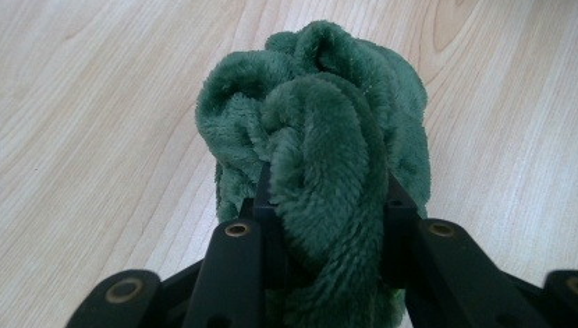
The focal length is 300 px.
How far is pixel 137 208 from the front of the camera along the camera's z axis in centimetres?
18.1

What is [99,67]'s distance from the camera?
197 mm

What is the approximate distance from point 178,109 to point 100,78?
0.056m

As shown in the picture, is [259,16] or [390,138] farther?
[259,16]

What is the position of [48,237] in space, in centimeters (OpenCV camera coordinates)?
(-14.3, 4.4, 17.9)

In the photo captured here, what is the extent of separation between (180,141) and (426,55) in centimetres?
16.8

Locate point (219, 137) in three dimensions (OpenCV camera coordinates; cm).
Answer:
(-2.3, -0.9, 9.8)

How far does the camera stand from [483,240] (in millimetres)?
176

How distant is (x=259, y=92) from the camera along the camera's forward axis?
0.314 ft

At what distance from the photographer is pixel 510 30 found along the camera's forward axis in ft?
0.651

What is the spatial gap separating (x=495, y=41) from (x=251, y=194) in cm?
19.9

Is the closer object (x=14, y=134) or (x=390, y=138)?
(x=390, y=138)

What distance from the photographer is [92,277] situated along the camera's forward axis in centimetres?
17.5

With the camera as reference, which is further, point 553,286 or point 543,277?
point 543,277

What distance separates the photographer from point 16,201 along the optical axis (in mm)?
182

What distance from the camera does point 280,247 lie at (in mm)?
72

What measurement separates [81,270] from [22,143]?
8.9cm
